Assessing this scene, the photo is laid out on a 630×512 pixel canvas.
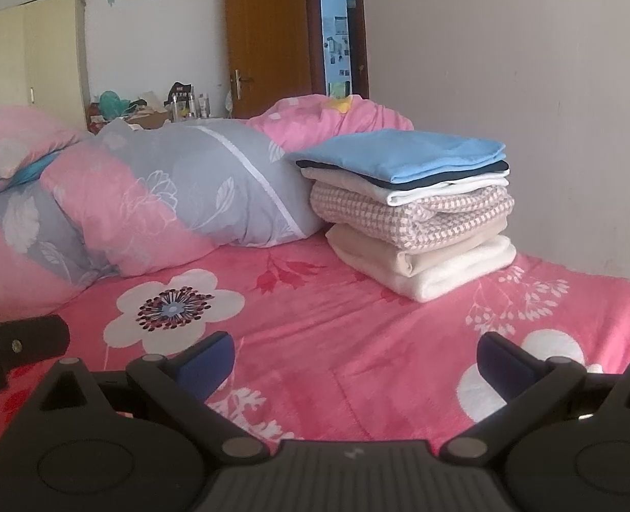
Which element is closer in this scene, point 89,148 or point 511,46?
point 89,148

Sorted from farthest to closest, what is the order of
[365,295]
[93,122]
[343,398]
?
[93,122] → [365,295] → [343,398]

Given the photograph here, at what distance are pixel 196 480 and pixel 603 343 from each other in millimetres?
526

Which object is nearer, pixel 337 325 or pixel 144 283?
pixel 337 325

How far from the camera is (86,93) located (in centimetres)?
193.8

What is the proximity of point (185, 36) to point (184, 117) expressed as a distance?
66.8cm

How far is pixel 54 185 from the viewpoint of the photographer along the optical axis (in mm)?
581

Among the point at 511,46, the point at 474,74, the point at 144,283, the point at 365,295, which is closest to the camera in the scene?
the point at 365,295

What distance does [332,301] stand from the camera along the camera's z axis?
58.3cm

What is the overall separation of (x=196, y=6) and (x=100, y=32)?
27.66 inches

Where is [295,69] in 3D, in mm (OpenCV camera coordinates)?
(-162, -1328, 2508)

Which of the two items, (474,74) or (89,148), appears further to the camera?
(474,74)

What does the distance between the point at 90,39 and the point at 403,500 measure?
2.870 metres

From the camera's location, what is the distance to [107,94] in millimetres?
2053

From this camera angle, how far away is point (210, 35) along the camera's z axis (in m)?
2.283

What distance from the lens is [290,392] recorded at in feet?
1.316

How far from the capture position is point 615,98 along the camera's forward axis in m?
0.863

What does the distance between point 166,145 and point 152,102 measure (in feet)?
6.442

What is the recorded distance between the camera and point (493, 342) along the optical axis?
11.4cm

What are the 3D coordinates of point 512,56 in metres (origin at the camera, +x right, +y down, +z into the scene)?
(0.739, -0.766, 1.172)

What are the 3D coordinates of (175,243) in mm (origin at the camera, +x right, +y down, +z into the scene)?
(-259, -21, 676)

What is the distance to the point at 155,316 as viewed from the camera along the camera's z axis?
1.938 feet

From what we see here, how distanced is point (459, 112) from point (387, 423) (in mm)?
1543
